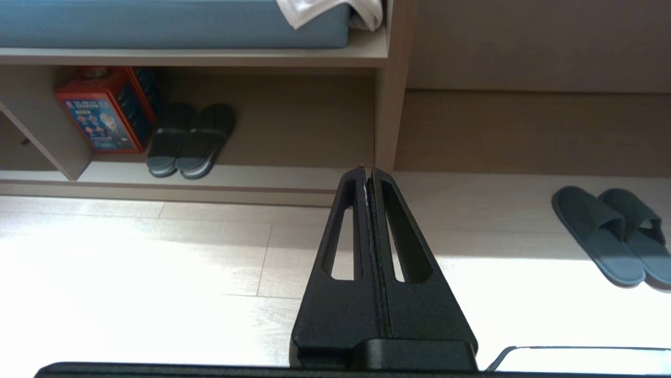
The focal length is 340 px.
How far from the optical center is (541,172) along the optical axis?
96.1 centimetres

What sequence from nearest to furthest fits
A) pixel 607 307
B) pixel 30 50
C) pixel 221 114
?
pixel 30 50 < pixel 607 307 < pixel 221 114

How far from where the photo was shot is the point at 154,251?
841mm

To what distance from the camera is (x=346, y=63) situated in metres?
0.591

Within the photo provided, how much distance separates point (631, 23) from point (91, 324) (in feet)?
5.312

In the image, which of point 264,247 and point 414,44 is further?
point 414,44

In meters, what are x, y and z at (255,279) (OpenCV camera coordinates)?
(-0.189, 0.203, 0.789)

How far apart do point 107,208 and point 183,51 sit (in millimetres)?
561

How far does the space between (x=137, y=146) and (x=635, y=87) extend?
1585 millimetres

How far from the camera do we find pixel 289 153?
0.937 meters

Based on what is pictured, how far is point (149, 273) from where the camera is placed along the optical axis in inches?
31.62

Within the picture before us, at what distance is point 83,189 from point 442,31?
1.134 m

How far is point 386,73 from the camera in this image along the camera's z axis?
23.47 inches

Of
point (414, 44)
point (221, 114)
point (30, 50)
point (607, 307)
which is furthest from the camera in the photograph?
point (414, 44)

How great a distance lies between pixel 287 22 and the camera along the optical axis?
0.562 m

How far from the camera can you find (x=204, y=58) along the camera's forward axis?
23.48 inches

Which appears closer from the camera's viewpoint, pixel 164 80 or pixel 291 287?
pixel 291 287

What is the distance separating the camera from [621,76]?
1.117 m

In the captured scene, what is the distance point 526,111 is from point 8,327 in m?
1.501

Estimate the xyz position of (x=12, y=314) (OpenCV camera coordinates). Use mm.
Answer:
(-717, 273, 745)

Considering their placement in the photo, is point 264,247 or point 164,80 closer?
point 264,247

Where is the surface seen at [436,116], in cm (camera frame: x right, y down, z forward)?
(32.6, -24.7, 112.0)

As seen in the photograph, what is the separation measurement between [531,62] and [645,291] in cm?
73.6
